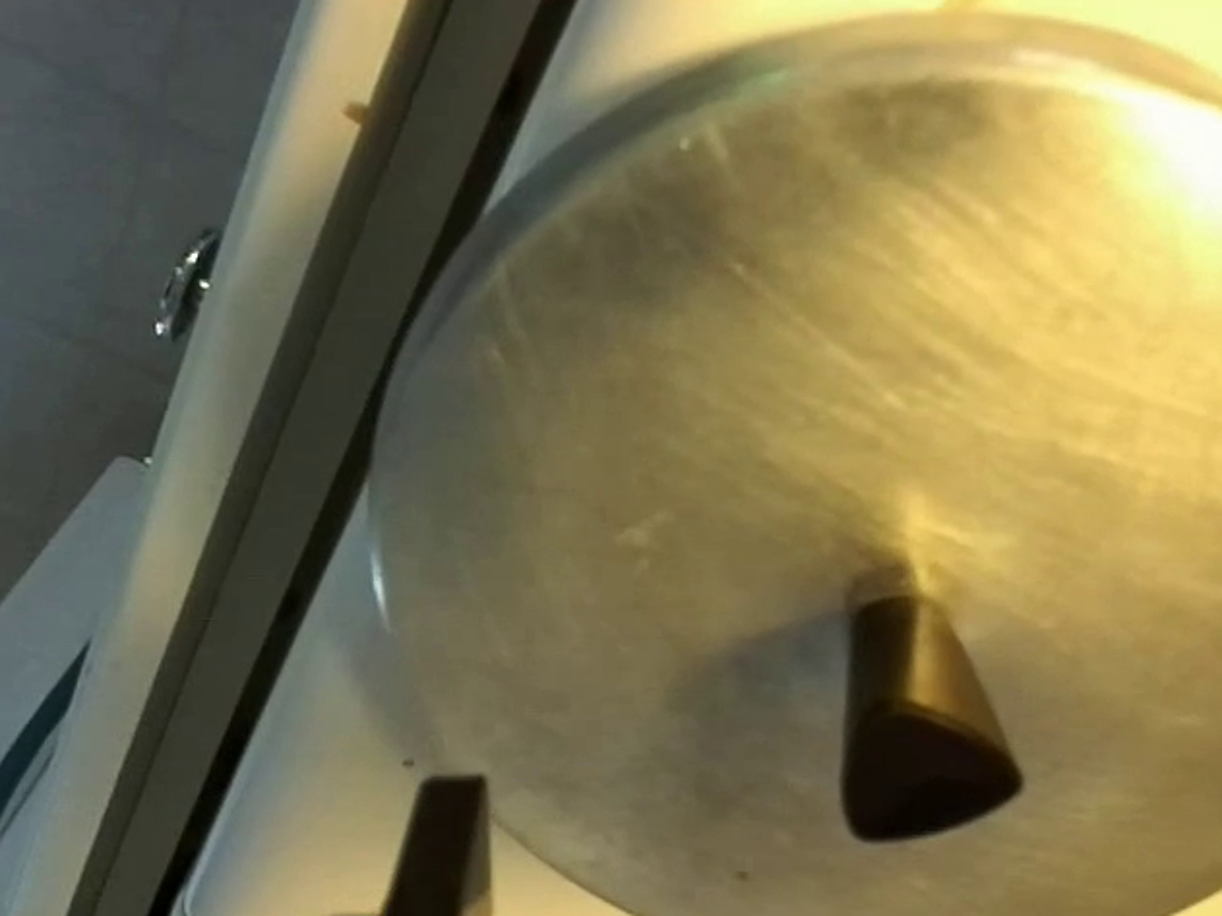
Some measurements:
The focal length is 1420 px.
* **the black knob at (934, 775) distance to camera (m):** 0.172
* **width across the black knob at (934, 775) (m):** 0.019
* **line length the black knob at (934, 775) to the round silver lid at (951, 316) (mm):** 56
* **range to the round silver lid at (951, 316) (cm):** 17.4
